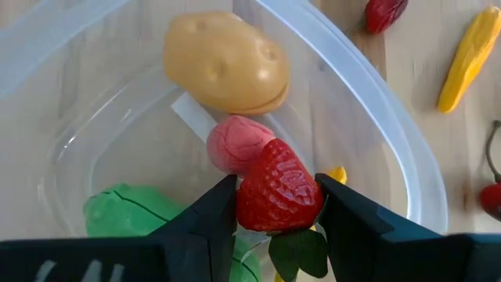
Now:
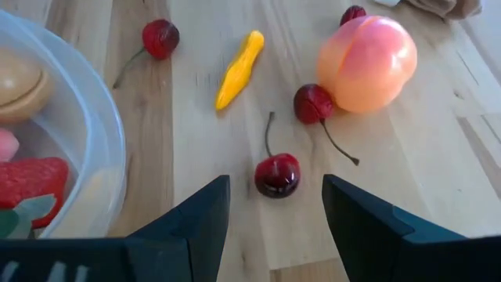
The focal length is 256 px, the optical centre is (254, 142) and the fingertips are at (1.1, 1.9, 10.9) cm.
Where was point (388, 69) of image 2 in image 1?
out of view
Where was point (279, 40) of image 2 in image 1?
out of view
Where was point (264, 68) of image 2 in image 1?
[494, 61]
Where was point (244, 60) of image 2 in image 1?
[483, 52]
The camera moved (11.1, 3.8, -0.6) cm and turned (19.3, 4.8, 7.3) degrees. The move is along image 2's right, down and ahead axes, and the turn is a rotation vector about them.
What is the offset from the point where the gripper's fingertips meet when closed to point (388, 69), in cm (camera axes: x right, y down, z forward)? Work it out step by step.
Match in image 1: out of view, so can't triangulate
Depth by eye ≈ 12.6 cm
Right of the camera = (x − centre x) × depth / focal length = (388 − 254) × 12.6 / 256 = 6.6 cm
Down from the camera = (y − centre y) × depth / focal length = (69 − 142) × 12.6 / 256 = -3.6 cm
From the fingertips = (right, down, depth) − fingertips = (6.6, -3.6, 12.6) − (1.1, 1.9, 10.9) = (5.5, -5.5, 1.7) cm
Would closing now pinch that exact spot? no
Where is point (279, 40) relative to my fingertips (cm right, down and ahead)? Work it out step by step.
Match in image 1: out of view, so can't triangulate
Depth by eye ≈ 18.0 cm
Right of the camera = (x − centre x) × depth / focal length = (279 − 254) × 18.0 / 256 = 1.8 cm
Down from the camera = (y − centre y) × depth / focal length = (40 − 142) × 18.0 / 256 = -7.2 cm
From the fingertips = (right, down, depth) − fingertips = (1.8, -7.2, 18.0) − (1.1, 1.9, 10.9) = (0.7, -9.1, 7.1) cm
Would closing now pinch that exact spot? no
